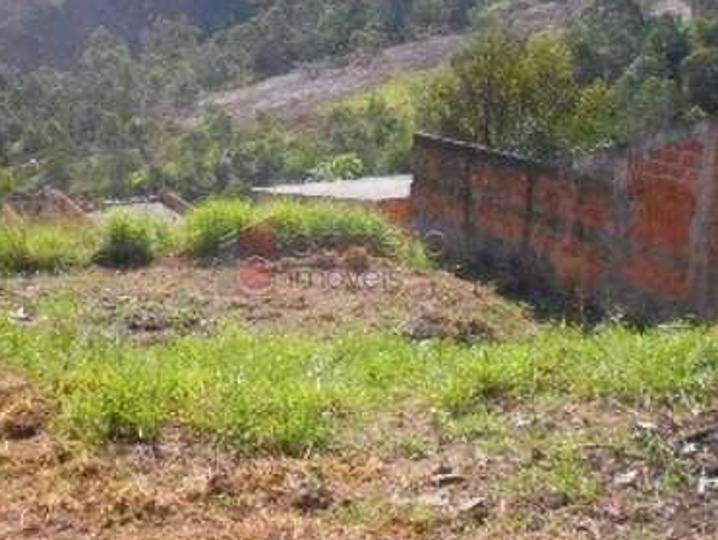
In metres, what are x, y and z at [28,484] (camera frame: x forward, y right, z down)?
(4.24, -1.30, 0.84)

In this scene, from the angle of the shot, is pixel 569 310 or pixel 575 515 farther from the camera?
pixel 569 310

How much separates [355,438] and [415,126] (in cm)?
2538

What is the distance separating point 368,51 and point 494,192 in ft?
122

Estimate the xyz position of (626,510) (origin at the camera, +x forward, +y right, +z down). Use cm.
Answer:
(396, 96, 87)

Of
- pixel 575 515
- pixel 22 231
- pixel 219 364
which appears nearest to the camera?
pixel 575 515

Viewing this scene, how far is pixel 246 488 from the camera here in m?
4.27

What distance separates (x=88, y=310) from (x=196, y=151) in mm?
26239

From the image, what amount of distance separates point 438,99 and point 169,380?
54.7 feet

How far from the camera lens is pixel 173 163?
111 ft

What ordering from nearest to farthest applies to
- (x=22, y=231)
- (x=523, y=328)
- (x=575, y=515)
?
(x=575, y=515) < (x=523, y=328) < (x=22, y=231)

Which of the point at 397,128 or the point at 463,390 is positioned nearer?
the point at 463,390

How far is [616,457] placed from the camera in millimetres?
4414

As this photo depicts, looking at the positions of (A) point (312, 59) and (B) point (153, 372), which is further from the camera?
(A) point (312, 59)

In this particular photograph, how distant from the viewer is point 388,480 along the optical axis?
4.38m

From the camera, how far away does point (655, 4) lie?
3969 centimetres

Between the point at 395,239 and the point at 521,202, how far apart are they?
1536 millimetres

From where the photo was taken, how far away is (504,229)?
478 inches

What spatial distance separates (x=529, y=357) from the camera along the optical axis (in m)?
5.99

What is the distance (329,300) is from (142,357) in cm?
375

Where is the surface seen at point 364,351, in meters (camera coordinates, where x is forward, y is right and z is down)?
(7.35, 0.04, 0.55)

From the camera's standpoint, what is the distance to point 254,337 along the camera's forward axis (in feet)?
25.9

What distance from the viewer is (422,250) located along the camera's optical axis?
40.5 feet
